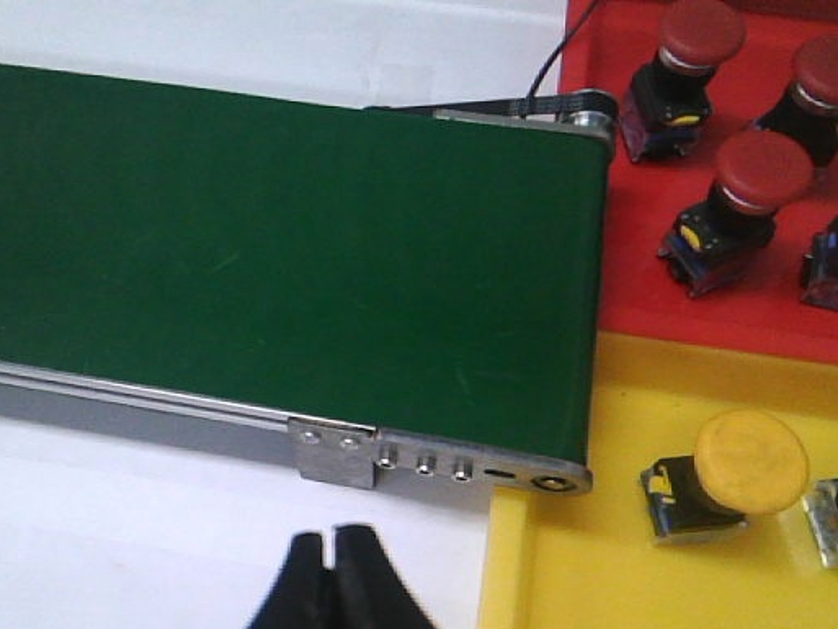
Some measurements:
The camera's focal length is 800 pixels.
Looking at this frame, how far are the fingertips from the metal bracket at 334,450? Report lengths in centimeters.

I estimate 20 cm.

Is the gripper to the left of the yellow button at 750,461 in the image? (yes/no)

yes

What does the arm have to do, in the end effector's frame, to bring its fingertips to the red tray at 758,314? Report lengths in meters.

Using the gripper's own axes, the move from the fingertips to the red tray at 758,314 is 0.20 m to the right, 0.04 m down and 0.27 m forward.

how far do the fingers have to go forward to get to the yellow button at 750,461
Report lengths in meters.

Around 0.16 m forward.

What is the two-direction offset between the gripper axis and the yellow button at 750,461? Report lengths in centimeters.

It's 14 cm to the right and 6 cm down in the gripper's frame.

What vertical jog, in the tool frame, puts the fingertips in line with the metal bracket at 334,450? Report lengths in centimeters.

The gripper's vertical error to the metal bracket at 334,450, expressed in its own frame, is 7 cm down.

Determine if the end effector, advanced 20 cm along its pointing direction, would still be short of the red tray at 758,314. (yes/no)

yes

